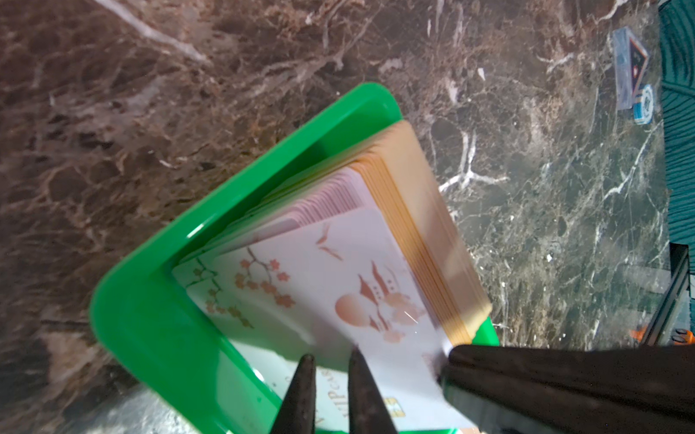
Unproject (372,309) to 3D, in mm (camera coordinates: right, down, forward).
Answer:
(7, 26, 88)

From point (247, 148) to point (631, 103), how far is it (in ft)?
1.33

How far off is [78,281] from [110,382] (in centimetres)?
3.3

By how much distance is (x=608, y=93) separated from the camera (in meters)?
0.29

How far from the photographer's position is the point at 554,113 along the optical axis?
0.24 meters

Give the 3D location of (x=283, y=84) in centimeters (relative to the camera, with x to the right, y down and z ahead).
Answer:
(-2.6, -5.0, 11.3)

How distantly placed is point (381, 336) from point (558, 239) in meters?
0.24

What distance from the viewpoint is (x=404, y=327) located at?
0.09 m

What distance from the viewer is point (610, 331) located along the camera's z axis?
0.34m

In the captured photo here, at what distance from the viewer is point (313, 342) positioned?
0.10 meters

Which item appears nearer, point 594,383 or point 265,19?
point 594,383

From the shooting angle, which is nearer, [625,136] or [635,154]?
[625,136]

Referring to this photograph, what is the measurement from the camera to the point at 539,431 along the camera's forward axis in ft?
0.23

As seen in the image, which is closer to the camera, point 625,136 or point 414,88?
point 414,88

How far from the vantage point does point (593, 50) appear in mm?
267

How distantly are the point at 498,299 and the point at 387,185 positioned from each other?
0.17 meters

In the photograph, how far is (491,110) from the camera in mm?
191

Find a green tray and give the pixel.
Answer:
[139, 312]
